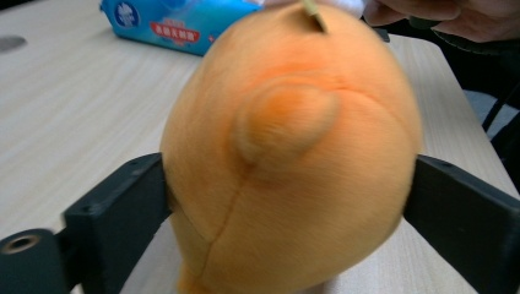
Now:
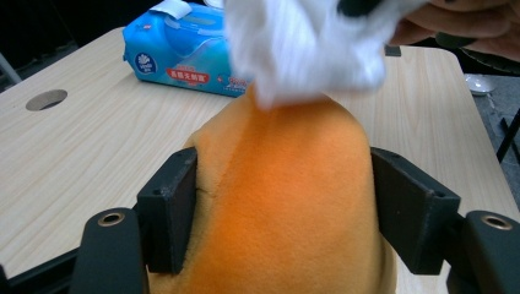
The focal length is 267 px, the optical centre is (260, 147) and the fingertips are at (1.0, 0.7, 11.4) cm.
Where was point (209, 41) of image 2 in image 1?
out of view
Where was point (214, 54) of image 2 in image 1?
[208, 8]
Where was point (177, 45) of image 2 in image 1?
out of view
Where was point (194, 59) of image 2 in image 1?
[185, 13]
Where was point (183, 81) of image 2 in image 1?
[169, 39]
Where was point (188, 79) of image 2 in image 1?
[175, 36]
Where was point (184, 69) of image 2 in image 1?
[172, 24]
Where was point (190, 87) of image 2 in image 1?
[176, 47]
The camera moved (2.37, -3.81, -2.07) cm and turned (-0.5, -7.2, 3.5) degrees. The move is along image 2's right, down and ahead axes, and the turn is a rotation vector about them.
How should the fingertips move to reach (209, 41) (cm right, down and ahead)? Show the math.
Same point in image 1: out of view, so can't triangulate
Depth by eye ≈ 29.5 cm
Right of the camera = (x - centre x) · depth / focal length = (209 - 260) · 29.5 / 267 = -5.6 cm
Down from the camera = (y - centre y) · depth / focal length = (41 - 147) · 29.5 / 267 = -11.7 cm
From the fingertips = (right, down, depth) - fingertips = (-5.6, -11.7, 29.5) - (1.0, 0.7, 11.4) = (-6.6, -12.4, 18.1) cm
Between the fingers? no
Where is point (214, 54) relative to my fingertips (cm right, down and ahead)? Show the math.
Same point in image 1: (208, 8)
Lens distortion: small
Corrected for the turn = (208, 8) rotated by (0.5, 7.2, -3.5) degrees = (234, 10)
Shift in y = 10 - 54 = -44 px
Pixels from centre = 10 - 147 = -137 px
Depth = (focal length · move down - pixels from centre · move ahead) / shift = (267 · (-3.81) - (-137) · (-2.07)) / (-44) = (-1017.27 - 283.59) / (-44) = -1300.86 / (-44) = 29.6 cm
Right of the camera = (x - centre x) · depth / focal length = (214 - 260) · 29.6 / 267 = -5.1 cm
Down from the camera = (y - centre y) · depth / focal length = (54 - 147) · 29.6 / 267 = -10.3 cm
From the fingertips = (right, down, depth) - fingertips = (-5.1, -10.3, 29.6) - (1.0, 0.7, 11.4) = (-6.1, -11.0, 18.2) cm
Between the fingers? no
